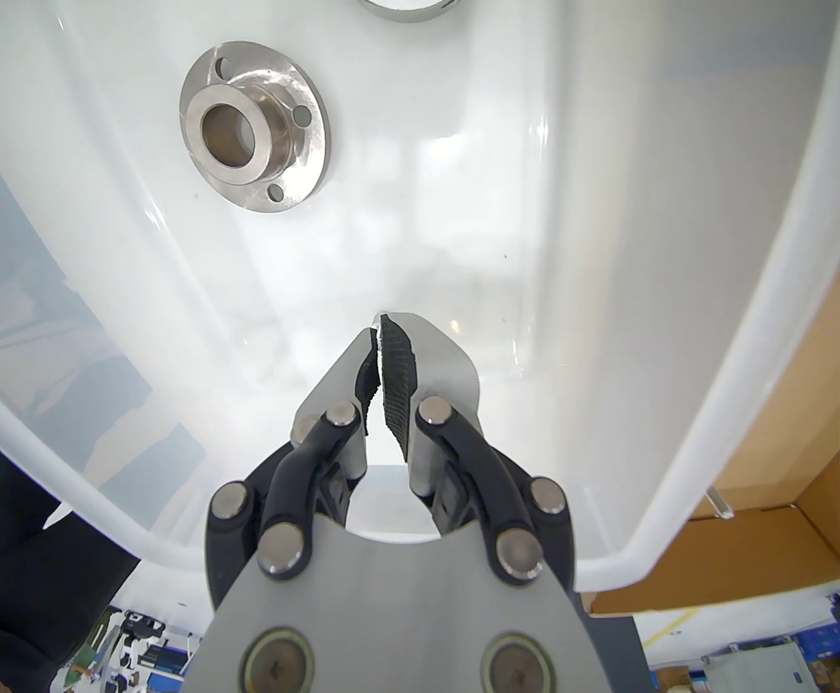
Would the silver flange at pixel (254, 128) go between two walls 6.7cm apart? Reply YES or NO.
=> YES
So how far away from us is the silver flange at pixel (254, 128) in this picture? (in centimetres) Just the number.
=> 9.9
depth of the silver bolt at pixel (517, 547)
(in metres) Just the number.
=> 0.056
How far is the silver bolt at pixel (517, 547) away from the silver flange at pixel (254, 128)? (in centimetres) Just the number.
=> 13.3
